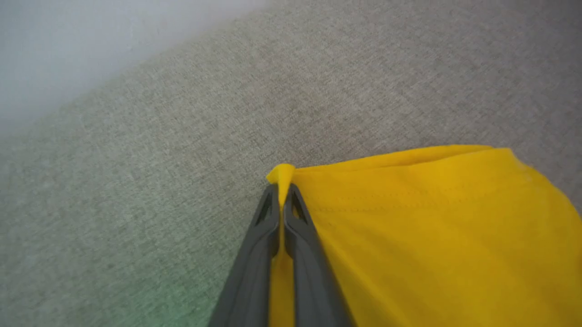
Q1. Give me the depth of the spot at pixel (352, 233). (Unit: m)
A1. It's roughly 0.102 m from the lens.

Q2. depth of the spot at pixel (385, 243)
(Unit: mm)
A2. Around 99 mm.

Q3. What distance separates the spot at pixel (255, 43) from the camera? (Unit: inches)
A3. I'd say 6.1 in.

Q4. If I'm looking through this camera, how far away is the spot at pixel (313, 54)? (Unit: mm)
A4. I'd say 148 mm.

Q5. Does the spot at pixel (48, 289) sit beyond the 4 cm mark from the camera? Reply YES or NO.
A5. YES

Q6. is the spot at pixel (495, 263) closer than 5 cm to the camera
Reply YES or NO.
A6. NO

